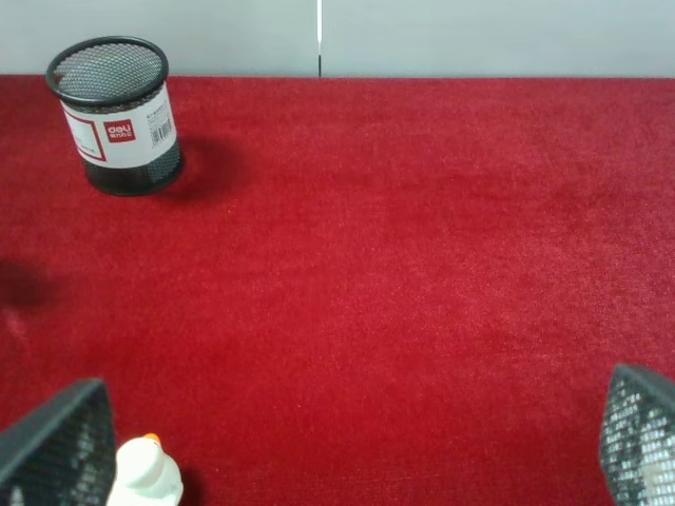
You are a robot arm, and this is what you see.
Estimate the pen cup's real width, not how big it looks in the image.
(A) 79 mm
(B) 43 mm
(C) 23 mm
-> A
i need the depth for the pen cup
(A) 1473 mm
(B) 844 mm
(C) 483 mm
(D) 2573 mm
-> C
real length of the pen cup?
(A) 127 mm
(B) 66 mm
(C) 244 mm
-> A
